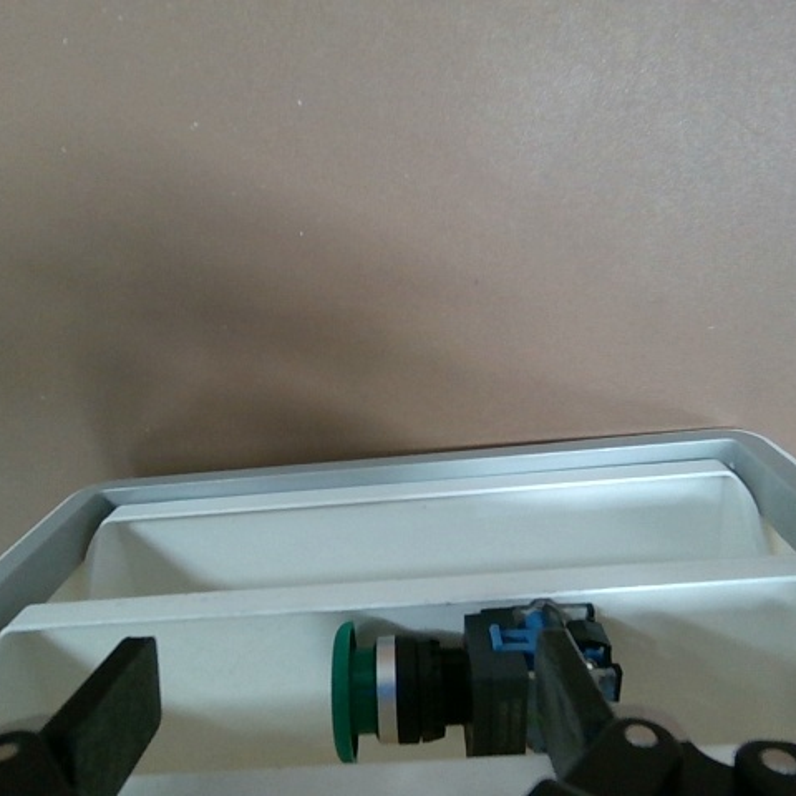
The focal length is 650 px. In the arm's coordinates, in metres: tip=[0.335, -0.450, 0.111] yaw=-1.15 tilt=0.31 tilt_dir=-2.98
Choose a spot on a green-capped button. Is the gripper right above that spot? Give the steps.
Green-capped button: pixel (403, 690)
Spot straight below the gripper: (351, 648)
Error right in the picture: about 0.014 m
Error up in the picture: about -0.014 m
Picture right, in the arm's axes = (cos(yaw), sin(yaw)) = (cos(-1.15), sin(-1.15)) = (0.408, -0.913)
Picture up, in the arm's axes = (-sin(yaw), cos(yaw)) = (0.913, 0.408)
Move = error right * picture right + error up * picture up = 0.014 * (0.408, -0.913) + (-0.014) * (0.913, 0.408) = (-0.007, -0.018) m
Goal = tip + move = (0.335, -0.450) + (-0.007, -0.018) = (0.328, -0.468) m
Distance to move = sqrt((-0.007)^2 + (-0.018)^2) = 0.019 m
Lined up (within 0.02 m)? 0.019 < 0.02, so yes
